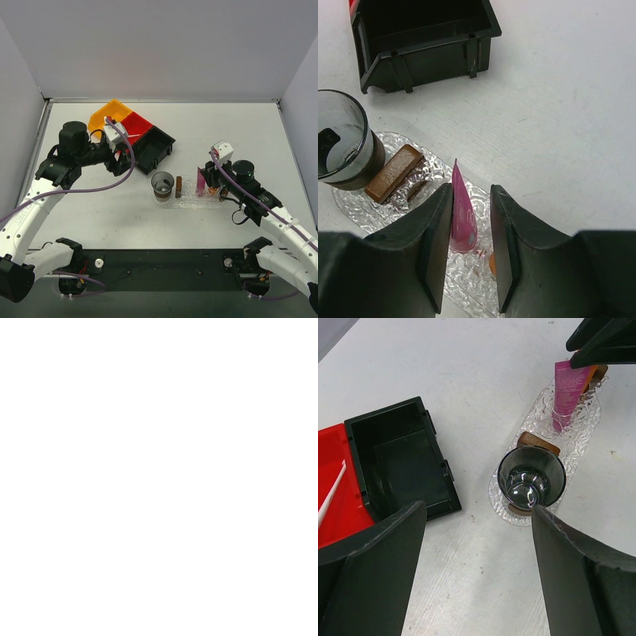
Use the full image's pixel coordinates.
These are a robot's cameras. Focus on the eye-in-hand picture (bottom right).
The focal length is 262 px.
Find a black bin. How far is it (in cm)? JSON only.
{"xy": [402, 460], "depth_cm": 44.6}
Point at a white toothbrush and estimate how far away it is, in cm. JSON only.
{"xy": [322, 509], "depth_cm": 37.8}
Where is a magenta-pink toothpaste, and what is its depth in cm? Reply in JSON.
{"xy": [569, 387], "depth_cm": 34.1}
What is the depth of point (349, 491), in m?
0.426
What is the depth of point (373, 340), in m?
0.541
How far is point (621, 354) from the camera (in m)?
0.281
